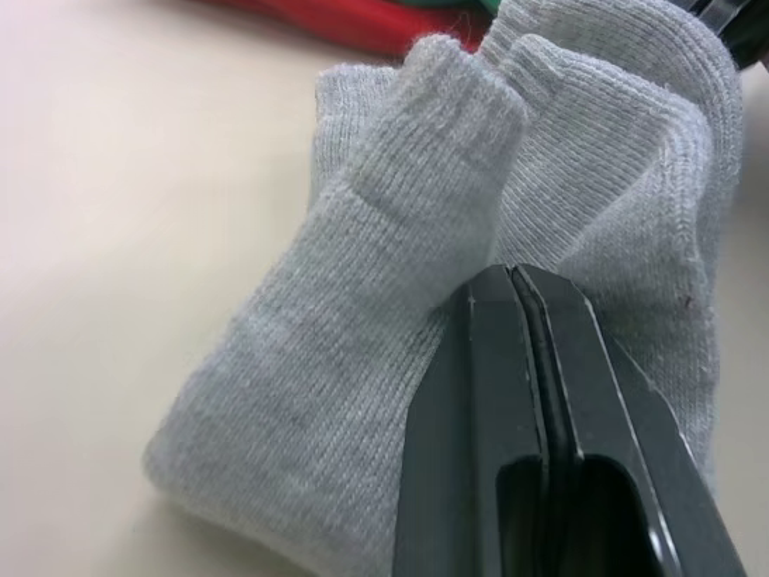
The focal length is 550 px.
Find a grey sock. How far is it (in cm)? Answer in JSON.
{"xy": [276, 444], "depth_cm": 7.4}
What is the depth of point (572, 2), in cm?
10.5
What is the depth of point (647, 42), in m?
0.099
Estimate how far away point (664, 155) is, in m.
0.090
